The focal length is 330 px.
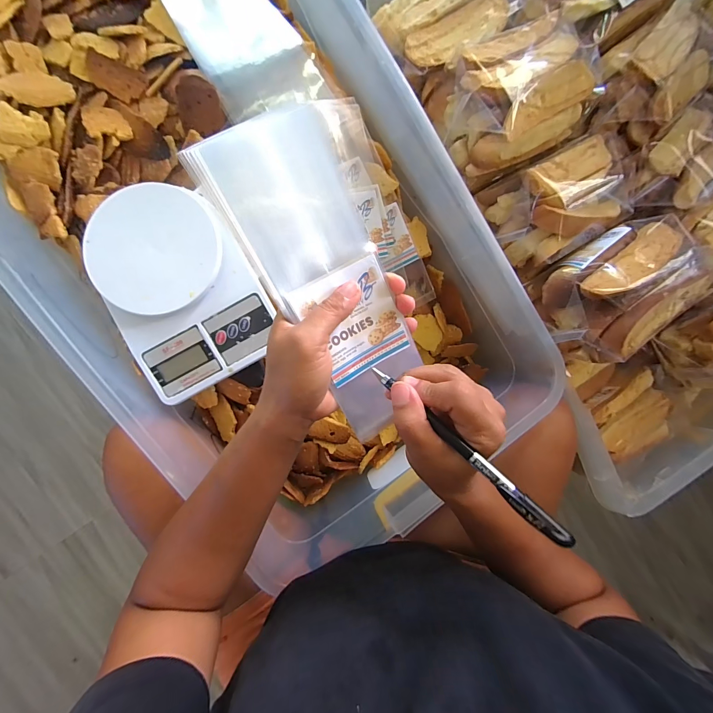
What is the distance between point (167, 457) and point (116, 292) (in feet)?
0.588

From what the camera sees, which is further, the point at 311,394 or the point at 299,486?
the point at 299,486

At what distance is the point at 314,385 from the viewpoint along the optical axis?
0.220 meters

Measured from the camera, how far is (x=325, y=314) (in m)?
0.220

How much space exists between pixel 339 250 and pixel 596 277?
290mm

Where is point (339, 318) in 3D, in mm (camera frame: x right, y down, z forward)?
(-11, -26, 224)

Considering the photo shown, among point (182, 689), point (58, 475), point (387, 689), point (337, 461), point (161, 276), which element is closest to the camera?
point (387, 689)

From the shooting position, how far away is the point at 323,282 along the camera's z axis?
0.234 metres

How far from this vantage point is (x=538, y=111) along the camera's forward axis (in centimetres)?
34.6

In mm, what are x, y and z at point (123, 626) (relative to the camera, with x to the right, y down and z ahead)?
(-183, 212, 260)

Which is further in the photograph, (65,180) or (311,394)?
(65,180)

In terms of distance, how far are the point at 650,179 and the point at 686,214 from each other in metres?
0.061

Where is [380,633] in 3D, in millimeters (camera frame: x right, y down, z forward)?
(17, 189, 225)

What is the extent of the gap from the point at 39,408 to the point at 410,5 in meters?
1.025

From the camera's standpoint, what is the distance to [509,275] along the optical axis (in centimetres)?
36.8

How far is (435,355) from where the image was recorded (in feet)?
1.636

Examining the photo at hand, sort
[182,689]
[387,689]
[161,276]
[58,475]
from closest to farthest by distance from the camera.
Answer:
[387,689], [182,689], [161,276], [58,475]

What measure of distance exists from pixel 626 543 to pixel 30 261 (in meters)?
1.400

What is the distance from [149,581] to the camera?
0.274 meters

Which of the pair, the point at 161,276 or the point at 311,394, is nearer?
the point at 311,394

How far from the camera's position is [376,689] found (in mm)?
192

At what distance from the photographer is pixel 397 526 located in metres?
0.362

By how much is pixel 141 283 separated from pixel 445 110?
1.264 ft
